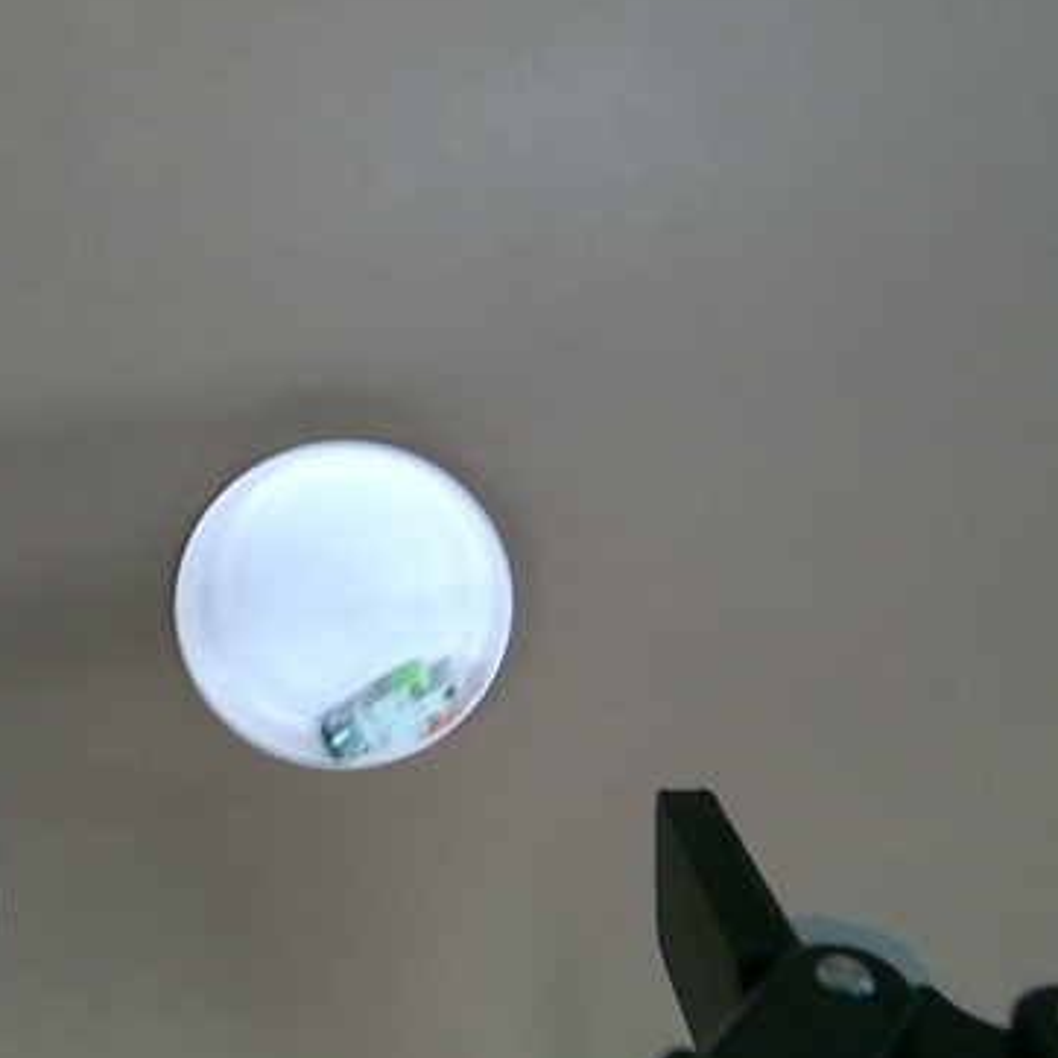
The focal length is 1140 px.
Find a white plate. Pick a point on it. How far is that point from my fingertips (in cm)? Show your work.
Where the fingertips would meet: at (324, 814), depth ≈ 16.4 cm
White plate: at (343, 565), depth ≈ 63.3 cm
Ahead = object depth - fingertip depth = 63.3 - 16.4 = 46.9 cm
Right of the fingertips ≈ -2.0 cm
Down from the fingertips ≈ 3.2 cm
Distance = √(ahead² + right² + down²) = √(46.9² + (-2.0)² + 3.2²) = 47.1 cm
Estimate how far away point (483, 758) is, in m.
0.655
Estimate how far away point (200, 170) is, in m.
0.604
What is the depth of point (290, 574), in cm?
63.4
